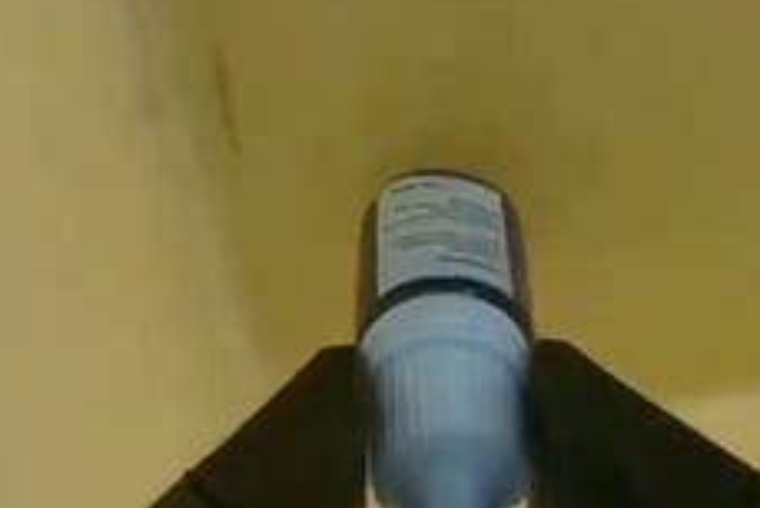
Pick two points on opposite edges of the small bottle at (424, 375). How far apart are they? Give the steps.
Physical span ≈ 1.5 cm
Edges: (363, 375), (529, 375)
Span in pixels = 529 − 363 = 166 px
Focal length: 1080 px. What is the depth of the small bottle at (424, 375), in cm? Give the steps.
Depth = focal length × physical span ÷ span in pixels = 1080 × 1.5 ÷ 166 = 9.8 cm
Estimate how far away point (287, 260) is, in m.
0.14
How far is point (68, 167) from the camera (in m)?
0.14
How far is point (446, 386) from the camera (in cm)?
9.6
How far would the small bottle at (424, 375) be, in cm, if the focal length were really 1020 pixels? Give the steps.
Depth = focal length × physical span ÷ span in pixels = 1020 × 1.5 ÷ 166 = 9.2 cm
